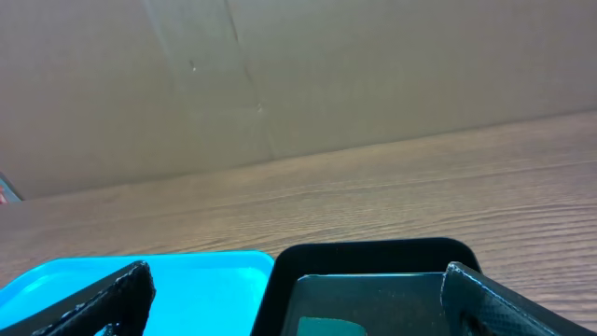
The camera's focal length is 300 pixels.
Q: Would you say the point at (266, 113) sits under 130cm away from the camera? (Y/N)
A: Y
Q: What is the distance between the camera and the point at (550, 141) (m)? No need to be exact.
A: Roughly 0.47m.
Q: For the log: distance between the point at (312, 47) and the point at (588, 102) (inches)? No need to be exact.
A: 19in
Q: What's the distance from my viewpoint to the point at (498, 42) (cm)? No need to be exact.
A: Close to 50cm.
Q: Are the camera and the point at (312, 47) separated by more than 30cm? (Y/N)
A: Y
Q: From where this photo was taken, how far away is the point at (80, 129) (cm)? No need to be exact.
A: Looks like 69cm.
